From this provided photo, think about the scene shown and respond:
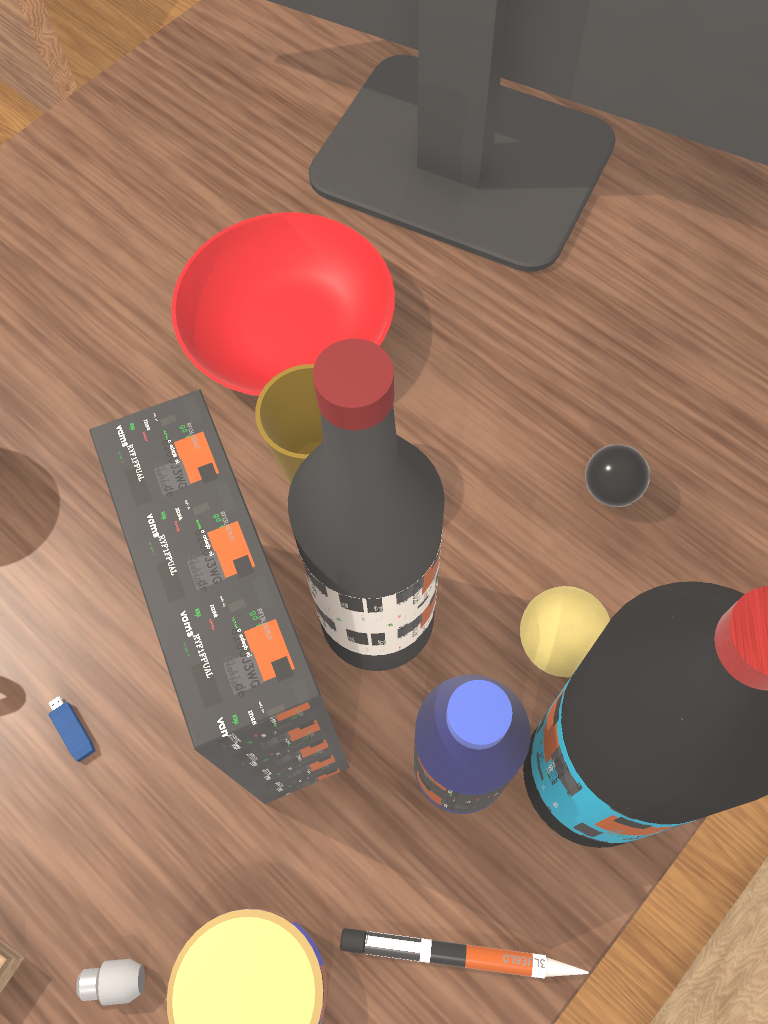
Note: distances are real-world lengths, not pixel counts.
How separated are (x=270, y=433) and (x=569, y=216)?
316mm

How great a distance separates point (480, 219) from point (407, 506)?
1.318 ft

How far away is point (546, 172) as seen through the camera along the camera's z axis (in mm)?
754

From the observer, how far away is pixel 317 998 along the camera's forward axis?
497 mm

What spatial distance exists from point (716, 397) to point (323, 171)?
36.2 cm

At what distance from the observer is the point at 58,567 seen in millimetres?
636

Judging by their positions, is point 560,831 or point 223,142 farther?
point 223,142

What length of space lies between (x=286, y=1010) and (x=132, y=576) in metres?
0.288

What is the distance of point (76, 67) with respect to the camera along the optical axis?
2.099 metres

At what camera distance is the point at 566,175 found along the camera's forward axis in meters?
0.752

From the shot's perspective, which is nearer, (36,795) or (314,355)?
(36,795)

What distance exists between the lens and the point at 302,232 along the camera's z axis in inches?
28.20

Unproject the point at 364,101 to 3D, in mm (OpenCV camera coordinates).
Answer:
(-17, -351, 790)

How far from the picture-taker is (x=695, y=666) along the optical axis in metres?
0.315

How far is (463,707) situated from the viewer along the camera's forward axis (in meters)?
0.429

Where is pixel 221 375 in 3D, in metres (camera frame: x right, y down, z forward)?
(-0.118, -0.099, 0.669)

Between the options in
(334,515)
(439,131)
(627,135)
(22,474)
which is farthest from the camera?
(627,135)
